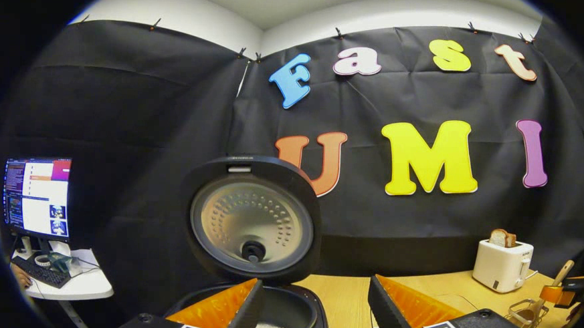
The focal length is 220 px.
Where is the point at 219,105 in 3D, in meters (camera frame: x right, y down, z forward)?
(-0.372, -0.348, 1.013)

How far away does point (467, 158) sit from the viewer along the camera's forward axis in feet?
1.676

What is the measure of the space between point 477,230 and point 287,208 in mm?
637

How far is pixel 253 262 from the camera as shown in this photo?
0.319 meters

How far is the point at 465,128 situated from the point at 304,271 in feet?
2.261

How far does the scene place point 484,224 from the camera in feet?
1.449

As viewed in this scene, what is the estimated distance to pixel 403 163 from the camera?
0.632m

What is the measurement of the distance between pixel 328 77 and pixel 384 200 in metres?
0.655

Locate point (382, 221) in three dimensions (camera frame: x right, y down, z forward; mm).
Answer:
(293, 209, 622)

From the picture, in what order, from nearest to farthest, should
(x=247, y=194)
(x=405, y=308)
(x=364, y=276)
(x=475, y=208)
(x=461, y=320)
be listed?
(x=461, y=320), (x=405, y=308), (x=247, y=194), (x=475, y=208), (x=364, y=276)

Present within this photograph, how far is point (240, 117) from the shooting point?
103.0 centimetres

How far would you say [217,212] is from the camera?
0.982ft

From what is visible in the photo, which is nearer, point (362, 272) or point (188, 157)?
point (362, 272)

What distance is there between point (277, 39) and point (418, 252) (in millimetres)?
1673

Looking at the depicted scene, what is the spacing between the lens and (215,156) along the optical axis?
95.6 cm

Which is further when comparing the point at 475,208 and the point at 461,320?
the point at 475,208

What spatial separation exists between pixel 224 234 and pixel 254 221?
0.200 feet

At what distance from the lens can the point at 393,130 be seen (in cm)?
67.0

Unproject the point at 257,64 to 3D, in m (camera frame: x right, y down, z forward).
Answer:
(-0.219, -0.685, 1.145)

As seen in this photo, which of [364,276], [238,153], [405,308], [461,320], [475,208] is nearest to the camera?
[461,320]

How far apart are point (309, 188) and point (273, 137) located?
0.708 m

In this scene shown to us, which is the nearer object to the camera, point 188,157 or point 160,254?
point 160,254

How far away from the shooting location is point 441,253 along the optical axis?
0.510m
